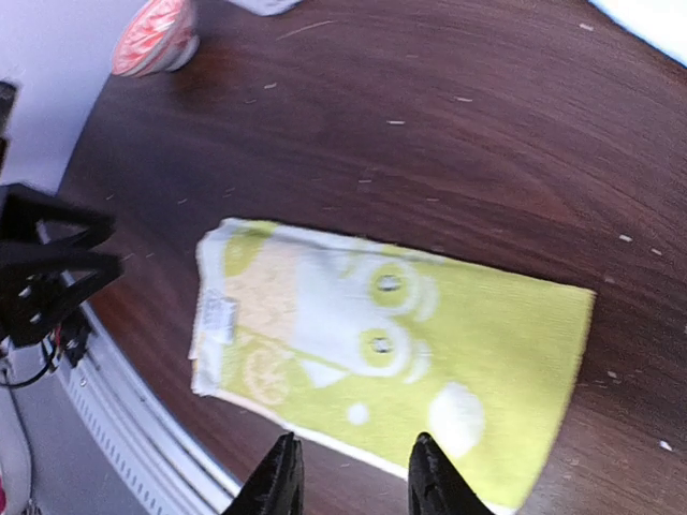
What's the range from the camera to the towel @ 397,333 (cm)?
19 cm
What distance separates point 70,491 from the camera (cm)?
34 cm
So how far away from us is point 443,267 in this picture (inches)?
8 in
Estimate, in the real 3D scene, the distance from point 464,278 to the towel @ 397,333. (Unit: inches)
2 in
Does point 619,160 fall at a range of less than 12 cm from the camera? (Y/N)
N
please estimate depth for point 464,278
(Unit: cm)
19 cm
